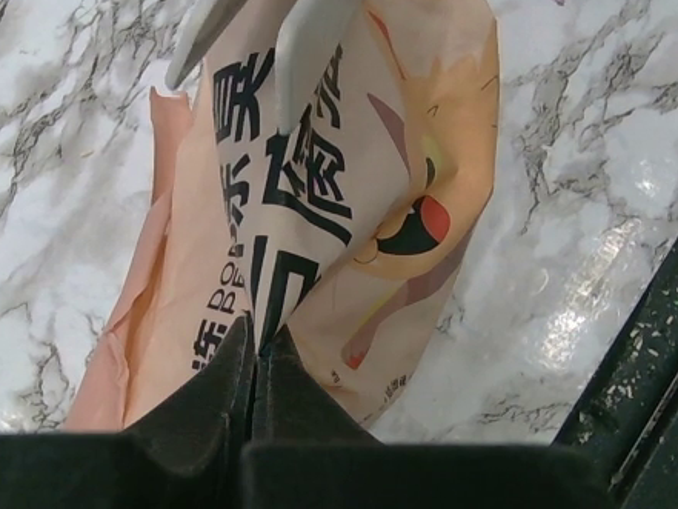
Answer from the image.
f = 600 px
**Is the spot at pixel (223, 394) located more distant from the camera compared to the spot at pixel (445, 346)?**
no

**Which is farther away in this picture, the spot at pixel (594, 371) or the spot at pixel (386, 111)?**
the spot at pixel (594, 371)

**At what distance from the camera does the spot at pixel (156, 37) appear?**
32.7 centimeters

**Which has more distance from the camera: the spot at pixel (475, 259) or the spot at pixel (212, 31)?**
the spot at pixel (475, 259)

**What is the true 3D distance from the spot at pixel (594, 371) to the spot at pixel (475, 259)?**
7.3 centimeters

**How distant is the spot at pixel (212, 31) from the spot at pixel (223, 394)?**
8.4 centimeters

